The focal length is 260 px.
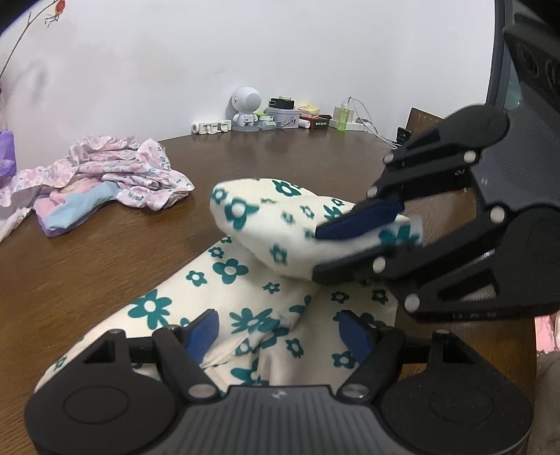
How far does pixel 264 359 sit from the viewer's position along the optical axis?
139 millimetres

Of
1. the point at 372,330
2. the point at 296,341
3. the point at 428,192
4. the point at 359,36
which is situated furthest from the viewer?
the point at 359,36

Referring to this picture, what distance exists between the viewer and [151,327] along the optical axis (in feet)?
0.476

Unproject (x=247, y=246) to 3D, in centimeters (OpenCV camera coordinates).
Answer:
(-2.2, -0.4, 17.8)

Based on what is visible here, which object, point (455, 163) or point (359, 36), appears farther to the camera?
point (359, 36)

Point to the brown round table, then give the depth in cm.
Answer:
(88, 280), 18.3 cm

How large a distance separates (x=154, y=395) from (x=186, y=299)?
0.122m

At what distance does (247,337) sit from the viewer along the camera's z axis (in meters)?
0.148

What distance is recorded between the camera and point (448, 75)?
3.295 feet

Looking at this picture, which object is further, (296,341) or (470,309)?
(296,341)

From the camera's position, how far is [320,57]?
782 millimetres

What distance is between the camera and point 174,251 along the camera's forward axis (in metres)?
0.230

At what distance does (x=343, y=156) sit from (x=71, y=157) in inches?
22.02

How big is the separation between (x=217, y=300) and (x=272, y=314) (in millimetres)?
40

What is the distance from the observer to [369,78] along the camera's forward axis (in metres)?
1.050

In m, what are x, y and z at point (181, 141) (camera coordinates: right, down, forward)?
(-0.235, -0.266, 0.550)

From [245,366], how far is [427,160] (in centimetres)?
16.2

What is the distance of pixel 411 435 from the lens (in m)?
0.039
